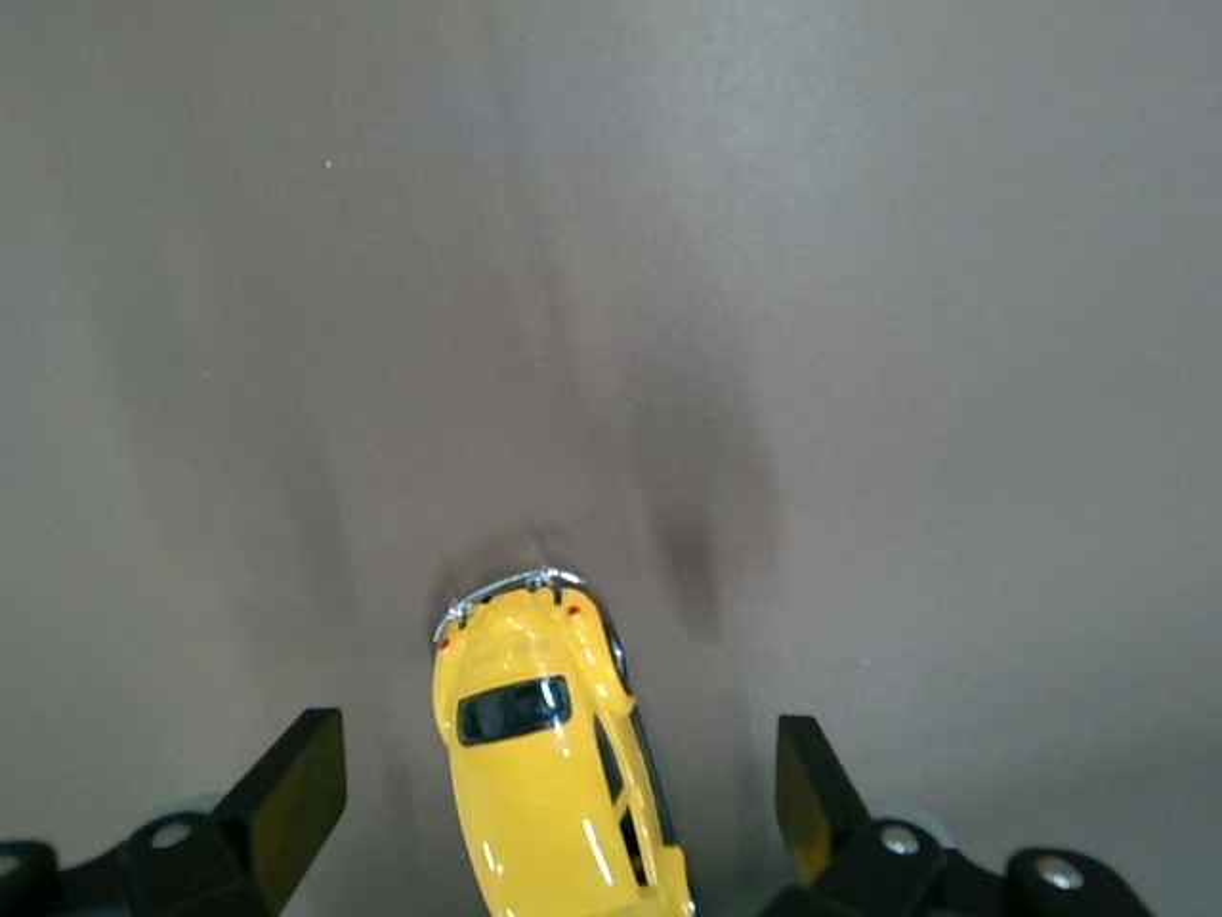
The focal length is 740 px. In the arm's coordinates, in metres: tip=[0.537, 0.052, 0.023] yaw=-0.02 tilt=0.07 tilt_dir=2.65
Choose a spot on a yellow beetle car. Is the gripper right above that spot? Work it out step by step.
Yellow beetle car: pixel (545, 767)
Where the gripper would land: (566, 730)
Error right in the image: about -0.005 m
Error up in the image: about -0.008 m
Image right, in the arm's axes = (cos(yaw), sin(yaw)) = (cos(-0.02), sin(-0.02)) = (1.000, -0.020)
Image up, in the arm's axes = (-sin(yaw), cos(yaw)) = (0.020, 1.000)
Move = error right * image right + error up * image up = -0.005 * (1.000, -0.020) + (-0.008) * (0.020, 1.000) = (-0.005, -0.008) m
New position = tip + move = (0.537, 0.052) + (-0.005, -0.008) = (0.532, 0.044) m
Distance to move = sqrt((-0.005)^2 + (-0.008)^2) = 0.009 m
Lined up (within 0.02 m)? 0.009 < 0.02, so yes
